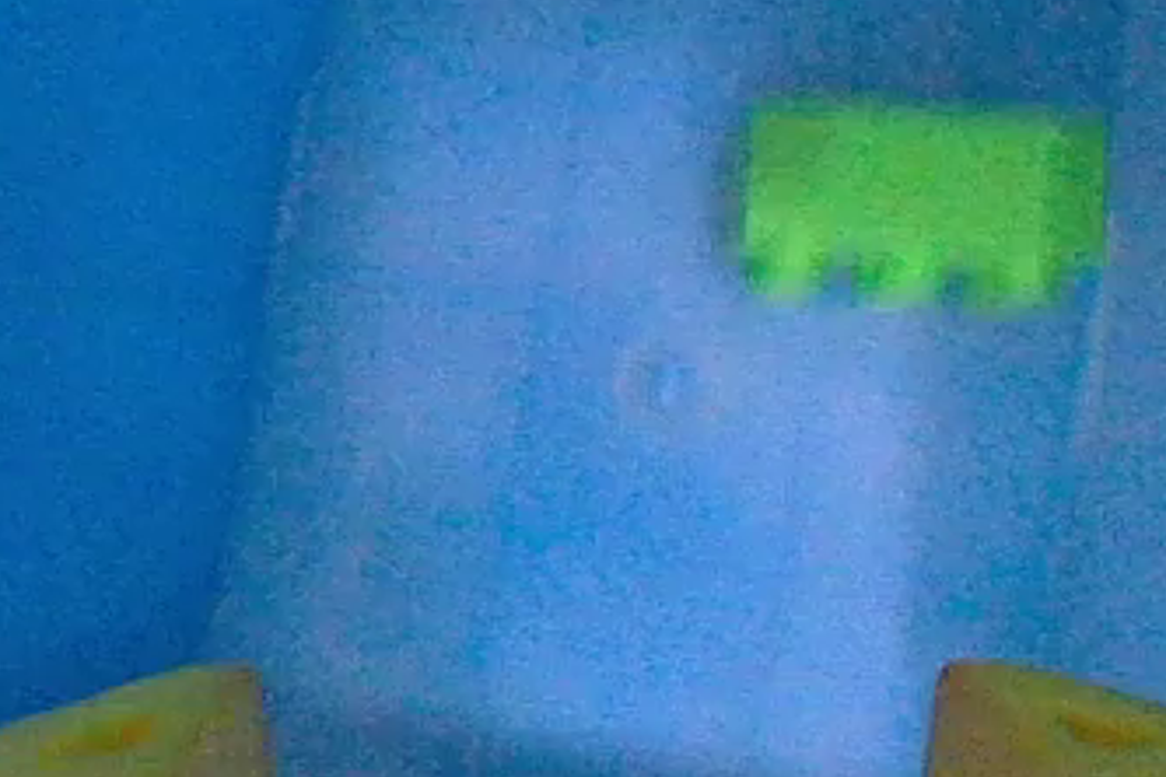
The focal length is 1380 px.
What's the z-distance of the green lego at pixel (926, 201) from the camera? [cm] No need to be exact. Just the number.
18

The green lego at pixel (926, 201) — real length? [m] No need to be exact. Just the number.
0.05

